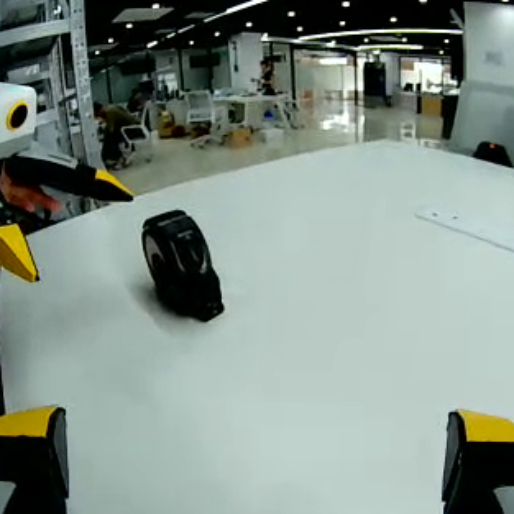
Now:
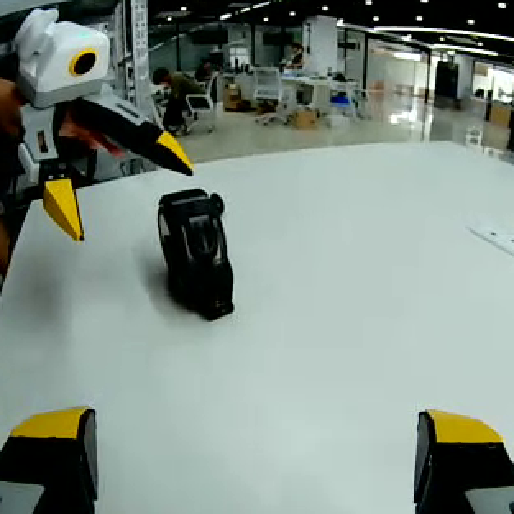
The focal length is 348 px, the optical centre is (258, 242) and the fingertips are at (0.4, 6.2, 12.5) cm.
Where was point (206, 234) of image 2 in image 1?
[193, 246]
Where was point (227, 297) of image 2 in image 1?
[218, 299]
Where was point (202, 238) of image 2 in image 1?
[190, 250]
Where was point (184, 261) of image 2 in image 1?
[176, 273]
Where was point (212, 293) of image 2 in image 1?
[204, 296]
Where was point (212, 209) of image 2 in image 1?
[192, 225]
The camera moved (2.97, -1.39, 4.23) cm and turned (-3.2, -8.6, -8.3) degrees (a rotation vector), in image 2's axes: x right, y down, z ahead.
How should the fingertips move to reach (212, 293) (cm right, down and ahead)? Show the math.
Same point in image 1: (204, 296)
Lens distortion: small
Without the rotation = (204, 296) rotated by (3.2, 8.6, 8.3) degrees = (251, 271)
Shift in x = 251 - 212 = 39 px
Pixels from centre = 251 - 258 = -7 px
Depth = (focal length * move right - pixels from centre * move ahead) / shift = (348 * 2.97 - (-7) * 4.23) / 39 = (1033.56 - (-29.61)) / 39 = 1063.17 / 39 = 27.3 cm
Right of the camera = (x - centre x) * depth / focal length = (212 - 258) * 27.3 / 348 = -3.6 cm
Down from the camera = (y - centre y) * depth / focal length = (293 - 242) * 27.3 / 348 = 4.0 cm
Offset = (right, down, depth) - fingertips = (-3.6, 4.0, 27.3) - (0.4, 6.2, 12.5) = (-4.0, -2.2, 14.8) cm
Between the fingers? no
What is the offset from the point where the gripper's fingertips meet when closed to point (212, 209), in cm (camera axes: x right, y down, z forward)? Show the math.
Same point in image 1: (192, 225)
Lens distortion: small
Without the rotation = (192, 225) rotated by (3.2, 8.6, 8.3) degrees = (249, 200)
Shift in x = 249 - 212 = 37 px
Pixels from centre = 249 - 258 = -9 px
Depth = (focal length * move right - pixels from centre * move ahead) / shift = (348 * 2.97 - (-9) * 4.23) / 37 = (1033.56 - (-38.07)) / 37 = 1071.63 / 37 = 29.0 cm
Right of the camera = (x - centre x) * depth / focal length = (212 - 258) * 29.0 / 348 = -3.8 cm
Down from the camera = (y - centre y) * depth / focal length = (209 - 242) * 29.0 / 348 = -2.8 cm
Offset = (right, down, depth) - fingertips = (-3.8, -2.8, 29.0) - (0.4, 6.2, 12.5) = (-4.2, -9.0, 16.5) cm
Between the fingers? no
